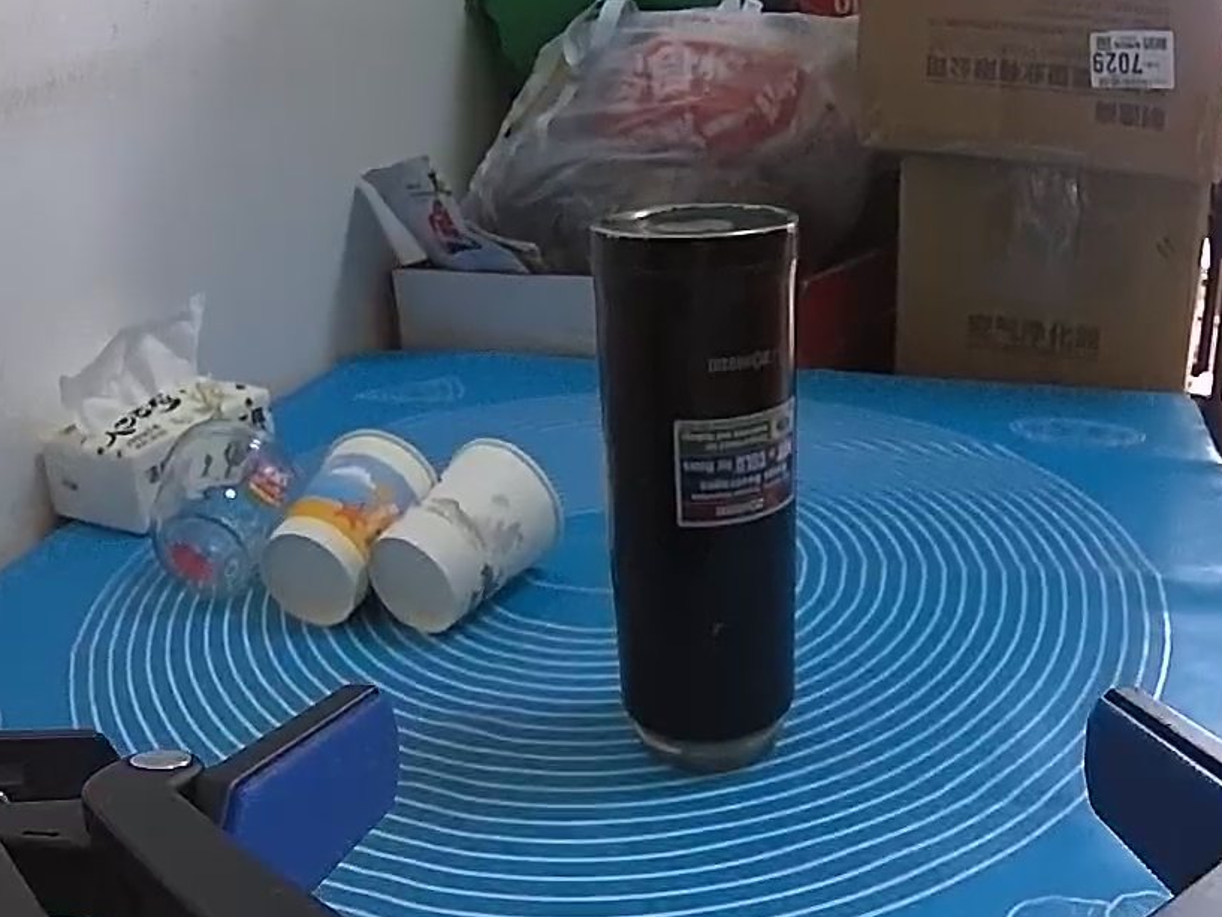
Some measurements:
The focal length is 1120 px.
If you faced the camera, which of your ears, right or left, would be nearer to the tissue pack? right
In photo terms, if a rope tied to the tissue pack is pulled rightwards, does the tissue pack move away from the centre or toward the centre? toward the centre
